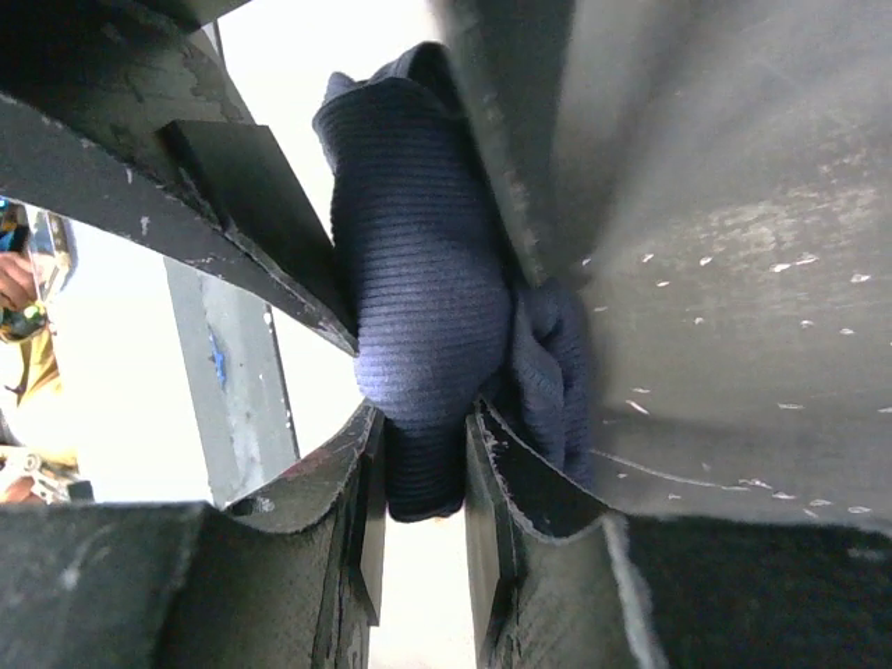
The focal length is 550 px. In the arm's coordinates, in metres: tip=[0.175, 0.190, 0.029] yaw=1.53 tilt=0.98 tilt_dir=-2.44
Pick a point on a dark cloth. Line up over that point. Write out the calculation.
Dark cloth: at (453, 326)
Where the gripper would land: (484, 395)
Error right in the picture ≈ 0.024 m, after correcting for the viewing angle (in raw pixels, the point is left of the landing spot)
Error up in the picture ≈ 0.030 m
Picture right, in the arm's axes = (cos(yaw), sin(yaw)) = (cos(1.53), sin(1.53)) = (0.041, 0.999)
Picture up, in the arm's axes = (-sin(yaw), cos(yaw)) = (-0.999, 0.041)
Move = error right × picture right + error up × picture up = 0.024 × (0.041, 0.999) + 0.030 × (-0.999, 0.041) = (-0.029, 0.025) m
Target = tip + move = (0.175, 0.190) + (-0.029, 0.025) = (0.146, 0.215) m
Distance to move = √((-0.029)² + 0.025²) = 0.038 m
Lined up already (within 0.02 m)? 0.038 ≥ 0.02, so no
